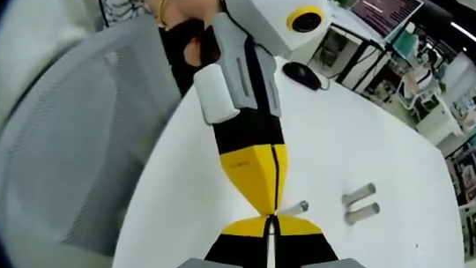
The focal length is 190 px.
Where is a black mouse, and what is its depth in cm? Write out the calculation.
Position in the image: (297, 71)
Opposite edges: (284, 65), (320, 83)
Apparent size = sqrt((320 - 284)^2 + (83 - 65)^2) = 40 px
Physical size ≈ 10.3 cm
Distance from the camera = focal length * physical size / apparent size = 190 * 10.3 / 40 = 48.9 cm
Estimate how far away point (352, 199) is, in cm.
27.8
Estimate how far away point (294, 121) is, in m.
0.368
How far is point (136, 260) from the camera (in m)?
0.139
